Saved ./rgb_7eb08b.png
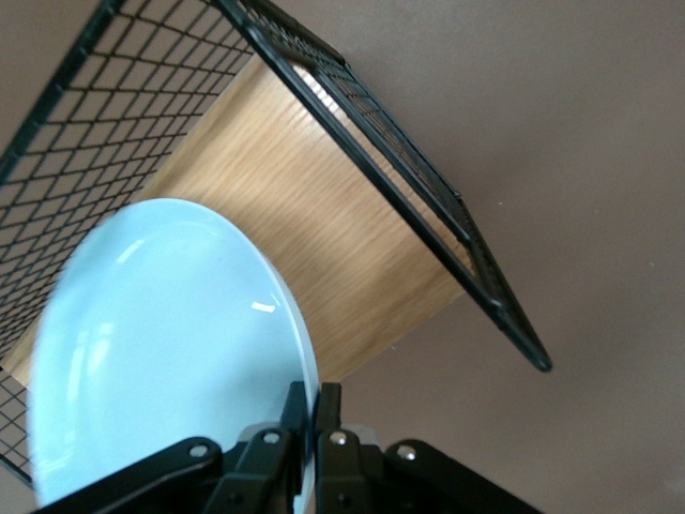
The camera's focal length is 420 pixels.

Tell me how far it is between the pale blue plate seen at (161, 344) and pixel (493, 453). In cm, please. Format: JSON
{"value_cm": 37.5}
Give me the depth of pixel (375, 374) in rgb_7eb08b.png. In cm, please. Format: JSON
{"value_cm": 42.3}
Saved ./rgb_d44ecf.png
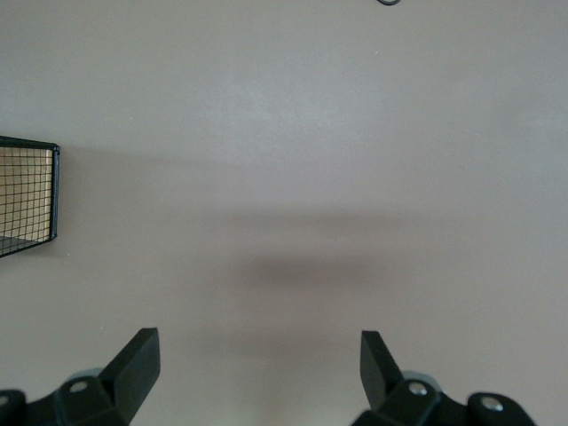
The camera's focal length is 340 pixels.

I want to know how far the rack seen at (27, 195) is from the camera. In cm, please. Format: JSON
{"value_cm": 52.4}
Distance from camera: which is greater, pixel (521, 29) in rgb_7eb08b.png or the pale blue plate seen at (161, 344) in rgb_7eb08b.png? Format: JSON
{"value": "pixel (521, 29) in rgb_7eb08b.png"}
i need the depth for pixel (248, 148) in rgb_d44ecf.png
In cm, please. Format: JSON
{"value_cm": 53.8}
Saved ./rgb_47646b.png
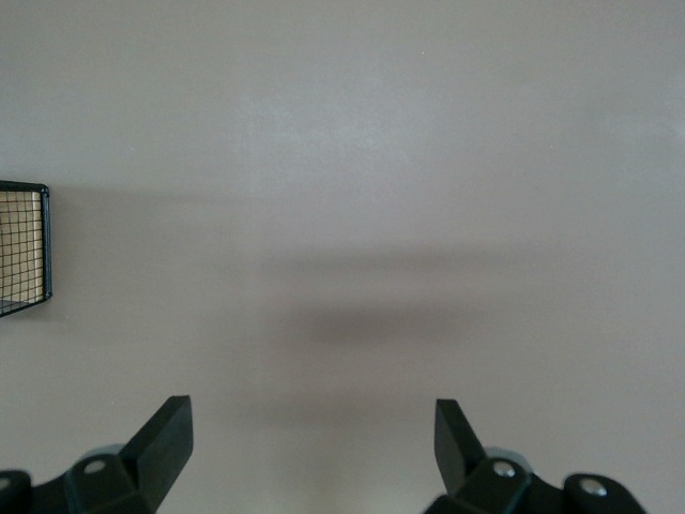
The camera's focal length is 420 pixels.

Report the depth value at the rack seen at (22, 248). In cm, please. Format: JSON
{"value_cm": 53.5}
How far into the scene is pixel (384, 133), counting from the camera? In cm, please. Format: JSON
{"value_cm": 52.4}
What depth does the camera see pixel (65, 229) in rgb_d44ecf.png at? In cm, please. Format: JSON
{"value_cm": 56.5}
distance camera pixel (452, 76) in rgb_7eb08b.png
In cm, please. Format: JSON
{"value_cm": 32.1}
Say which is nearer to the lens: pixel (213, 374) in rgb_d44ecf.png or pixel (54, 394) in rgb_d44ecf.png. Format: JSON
{"value": "pixel (54, 394) in rgb_d44ecf.png"}
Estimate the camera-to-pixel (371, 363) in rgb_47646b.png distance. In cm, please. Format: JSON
{"value_cm": 57.4}
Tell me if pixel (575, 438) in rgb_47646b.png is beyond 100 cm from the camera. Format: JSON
{"value": false}
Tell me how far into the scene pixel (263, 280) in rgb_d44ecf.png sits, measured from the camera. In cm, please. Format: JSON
{"value_cm": 57.1}
